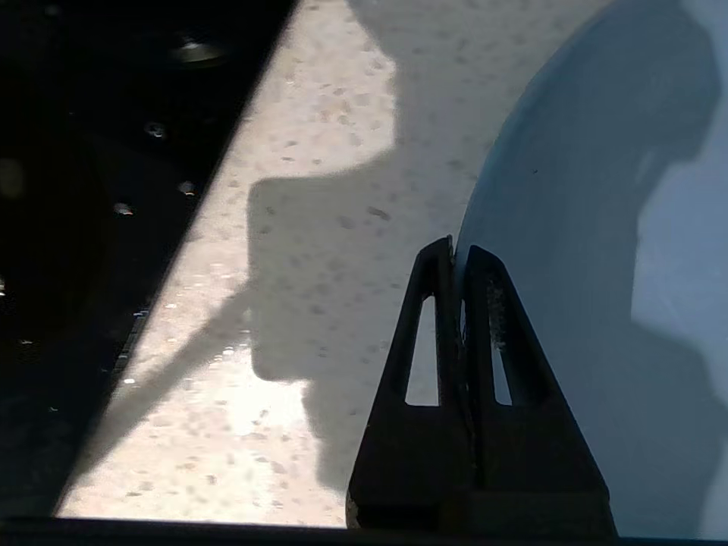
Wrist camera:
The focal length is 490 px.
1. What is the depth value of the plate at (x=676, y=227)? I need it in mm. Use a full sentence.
The plate at (x=676, y=227) appears at a camera distance of 146 millimetres.
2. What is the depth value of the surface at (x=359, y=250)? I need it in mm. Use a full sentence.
The surface at (x=359, y=250) appears at a camera distance of 147 millimetres.
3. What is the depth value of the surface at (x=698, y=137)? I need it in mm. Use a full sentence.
The surface at (x=698, y=137) appears at a camera distance of 142 millimetres.
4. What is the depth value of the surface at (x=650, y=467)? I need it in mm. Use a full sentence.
The surface at (x=650, y=467) appears at a camera distance of 155 millimetres.
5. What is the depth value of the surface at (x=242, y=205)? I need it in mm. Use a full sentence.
The surface at (x=242, y=205) appears at a camera distance of 146 millimetres.
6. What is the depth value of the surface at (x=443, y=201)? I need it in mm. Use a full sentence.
The surface at (x=443, y=201) appears at a camera distance of 147 millimetres.
